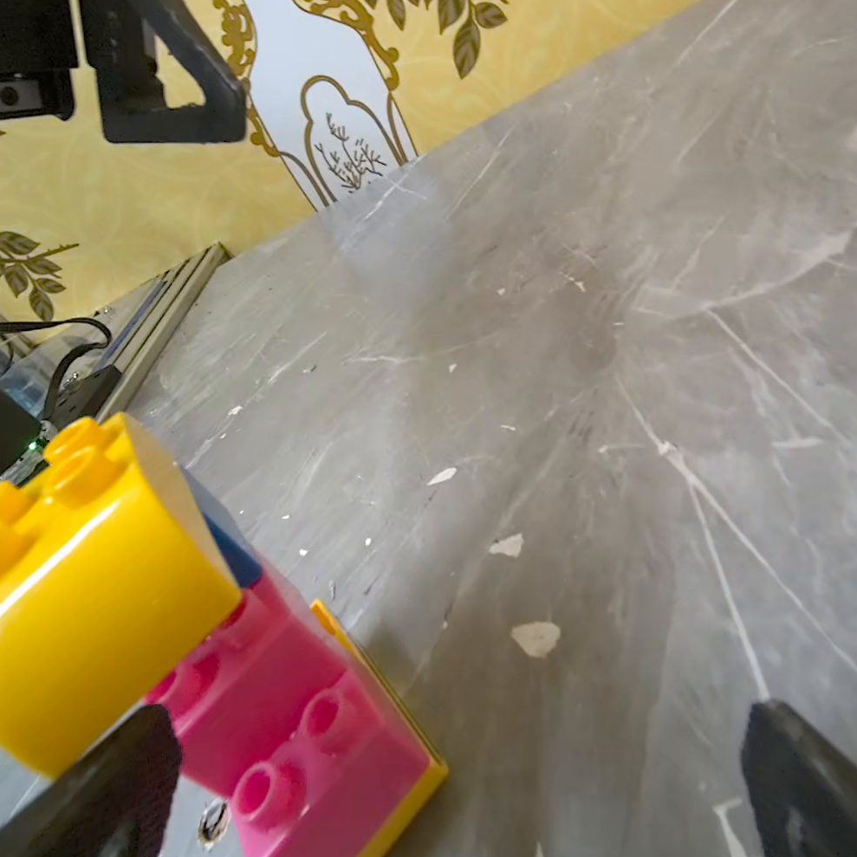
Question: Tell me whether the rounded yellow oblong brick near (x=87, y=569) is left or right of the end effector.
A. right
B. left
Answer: B.

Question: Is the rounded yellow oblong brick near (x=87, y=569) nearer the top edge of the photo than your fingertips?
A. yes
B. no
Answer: A.

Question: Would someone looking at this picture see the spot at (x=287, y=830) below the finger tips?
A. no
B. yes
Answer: B.

